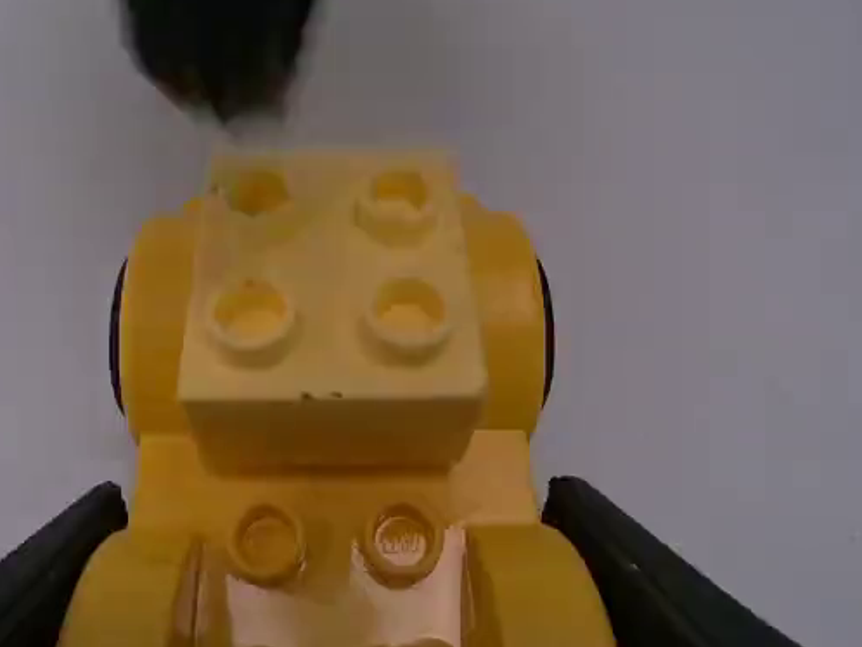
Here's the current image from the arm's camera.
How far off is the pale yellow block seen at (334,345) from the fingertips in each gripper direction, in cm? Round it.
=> left by 0, up by 3 and back by 1
